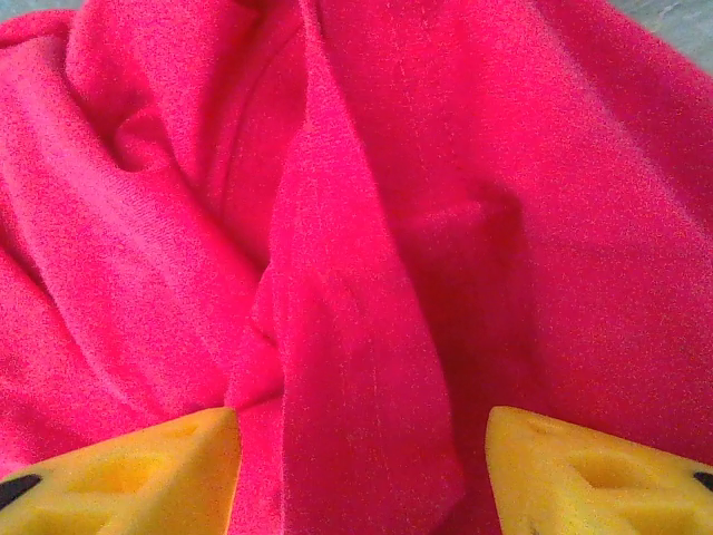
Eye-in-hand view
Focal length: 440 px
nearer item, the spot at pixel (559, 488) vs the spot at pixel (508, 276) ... The spot at pixel (559, 488)
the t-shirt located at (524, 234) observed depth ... 10.4 centimetres
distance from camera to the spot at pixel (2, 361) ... 20.3 centimetres
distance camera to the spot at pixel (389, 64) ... 10.5 centimetres
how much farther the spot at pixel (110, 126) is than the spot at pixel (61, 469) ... 6.6 centimetres
